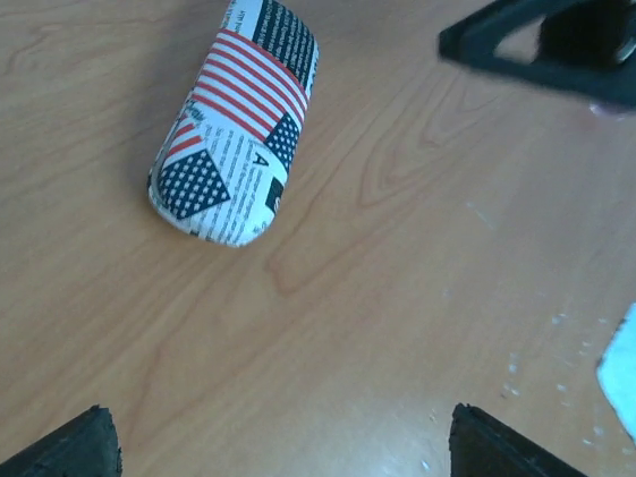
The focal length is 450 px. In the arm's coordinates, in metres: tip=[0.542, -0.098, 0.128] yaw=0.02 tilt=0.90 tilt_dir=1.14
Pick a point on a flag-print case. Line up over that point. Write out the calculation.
Flag-print case: at (218, 175)
Going straight down, the gripper lands at: (154, 435)
Offset right in the image ≈ 0.009 m
Offset up in the image ≈ 0.113 m
Image right, in the arm's axes = (cos(yaw), sin(yaw)) = (cos(0.02), sin(0.02)) = (1.000, 0.020)
Image up, in the arm's axes = (-sin(yaw), cos(yaw)) = (-0.020, 1.000)
Move = offset right × image right + offset up × image up = 0.009 × (1.000, 0.020) + 0.113 × (-0.020, 1.000) = (0.007, 0.113) m
Goal = tip + move = (0.542, -0.098) + (0.007, 0.113) = (0.549, 0.015) m
Length of the move = √(0.007² + 0.113²) = 0.113 m
Lined up before the move (within 0.02 m)? 0.113 ≥ 0.02, so no
